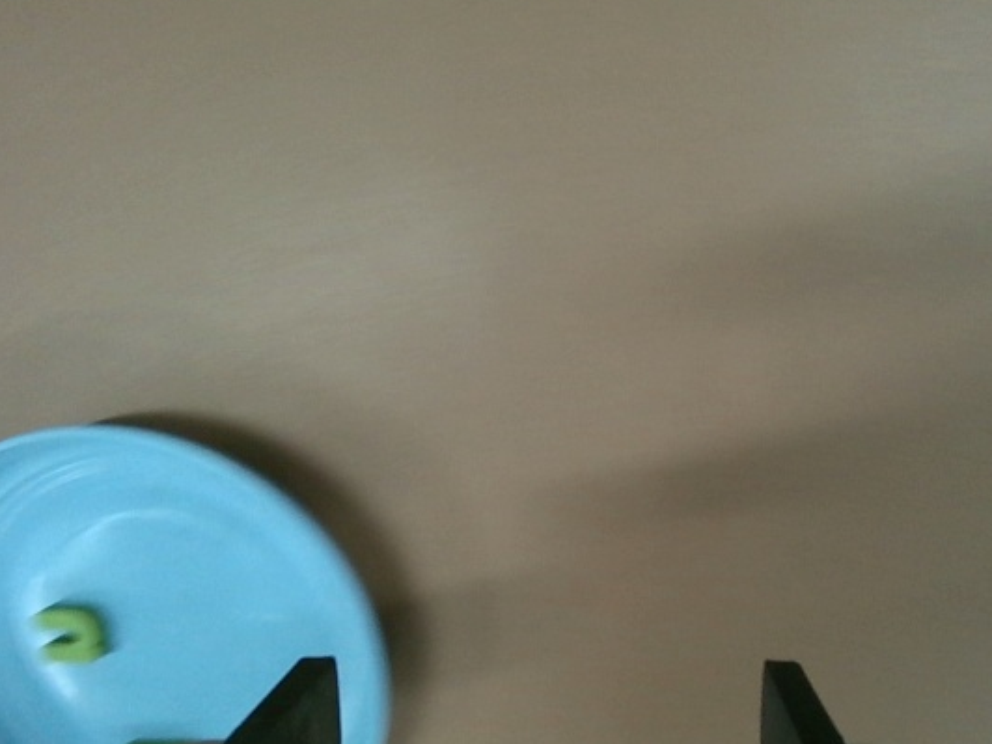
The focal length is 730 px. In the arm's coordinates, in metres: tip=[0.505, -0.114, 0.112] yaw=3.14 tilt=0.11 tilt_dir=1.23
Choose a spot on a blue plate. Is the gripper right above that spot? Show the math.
Blue plate: at (213, 582)
Where the gripper would land: (580, 526)
Offset right in the picture ≈ -0.149 m
Offset up in the picture ≈ -0.021 m
Picture right, in the arm's axes = (cos(yaw), sin(yaw)) = (cos(3.14), sin(3.14)) = (-1.000, 0.002)
Picture up, in the arm's axes = (-sin(yaw), cos(yaw)) = (-0.002, -1.000)
Move = offset right * picture right + offset up * picture up = -0.149 * (-1.000, 0.002) + (-0.021) * (-0.002, -1.000) = (0.149, 0.021) m
Goal = tip + move = (0.505, -0.114) + (0.149, 0.021) = (0.654, -0.093) m
Length of the move = sqrt(0.149^2 + 0.021^2) = 0.150 m
Lined up (within 0.02 m)? 0.150 >= 0.02, so no
